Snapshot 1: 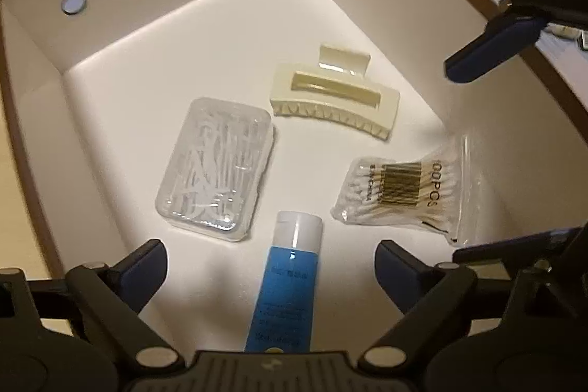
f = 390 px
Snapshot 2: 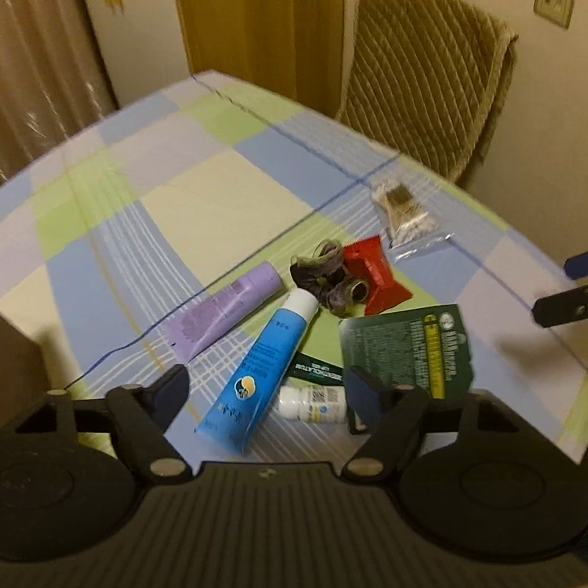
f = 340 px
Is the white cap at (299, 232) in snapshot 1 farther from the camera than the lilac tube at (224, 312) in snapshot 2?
Nope.

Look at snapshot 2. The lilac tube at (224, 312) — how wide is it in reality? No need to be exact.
3 centimeters.

